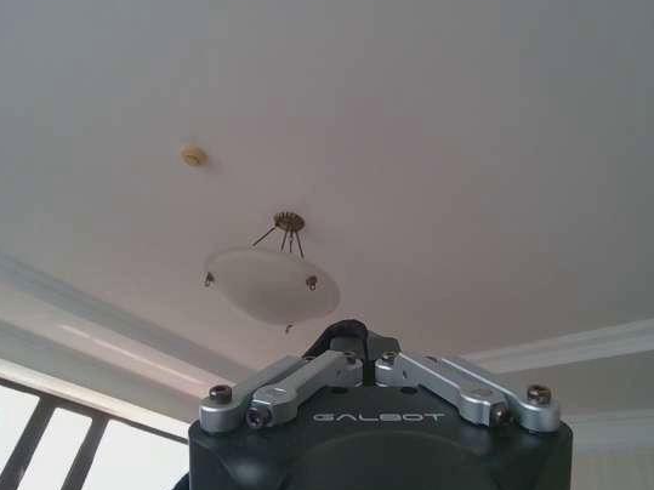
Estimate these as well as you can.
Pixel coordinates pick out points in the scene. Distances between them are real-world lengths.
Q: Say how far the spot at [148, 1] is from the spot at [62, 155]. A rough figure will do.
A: 1.0 m
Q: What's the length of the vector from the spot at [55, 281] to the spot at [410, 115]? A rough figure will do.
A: 2.8 m
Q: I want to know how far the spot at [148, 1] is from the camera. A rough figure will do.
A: 1.5 m
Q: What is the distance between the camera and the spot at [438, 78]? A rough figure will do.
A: 1.5 m
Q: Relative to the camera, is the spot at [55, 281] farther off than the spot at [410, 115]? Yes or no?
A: yes
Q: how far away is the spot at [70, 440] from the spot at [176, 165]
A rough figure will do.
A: 4.0 m
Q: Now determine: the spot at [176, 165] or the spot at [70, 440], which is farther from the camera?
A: the spot at [70, 440]
